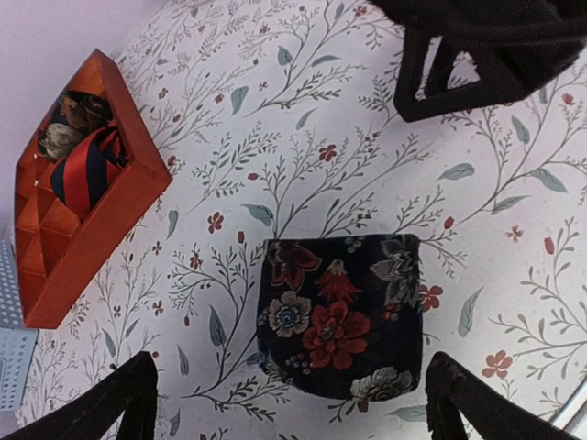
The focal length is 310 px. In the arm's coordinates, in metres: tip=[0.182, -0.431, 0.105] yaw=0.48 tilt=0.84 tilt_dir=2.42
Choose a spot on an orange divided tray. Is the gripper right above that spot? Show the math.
Orange divided tray: at (51, 228)
Going straight down, the gripper lands at: (319, 361)
Error right in the image ~ -0.348 m
Error up in the image ~ 0.105 m
Image right, in the arm's axes = (cos(yaw), sin(yaw)) = (cos(0.48), sin(0.48)) = (0.887, 0.462)
Image up, in the arm's axes = (-sin(yaw), cos(yaw)) = (-0.462, 0.887)
Move = error right * image right + error up * image up = -0.348 * (0.887, 0.462) + 0.105 * (-0.462, 0.887) = (-0.357, -0.068) m
Target = tip + move = (0.182, -0.431) + (-0.357, -0.068) = (-0.175, -0.499) m
Length of the move = sqrt((-0.357)**2 + (-0.068)**2) = 0.363 m
Lined up (within 0.02 m)? 0.363 >= 0.02, so no
